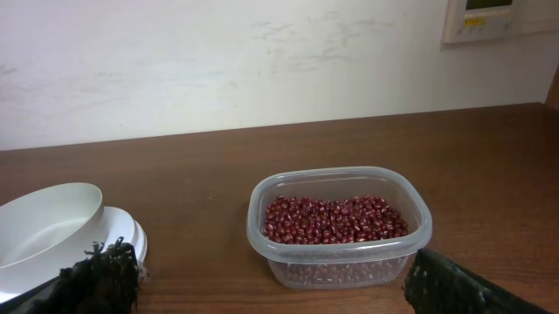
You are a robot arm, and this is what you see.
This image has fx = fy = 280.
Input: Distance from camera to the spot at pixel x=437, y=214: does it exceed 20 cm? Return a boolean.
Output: true
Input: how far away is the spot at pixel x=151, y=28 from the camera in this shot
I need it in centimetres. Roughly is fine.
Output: 53 cm
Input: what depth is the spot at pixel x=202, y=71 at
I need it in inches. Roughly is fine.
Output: 22 in
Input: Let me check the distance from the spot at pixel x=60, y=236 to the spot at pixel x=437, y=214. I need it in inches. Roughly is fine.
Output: 17 in
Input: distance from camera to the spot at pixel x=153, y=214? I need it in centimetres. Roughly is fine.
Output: 39 cm
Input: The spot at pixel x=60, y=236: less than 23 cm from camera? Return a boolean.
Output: false
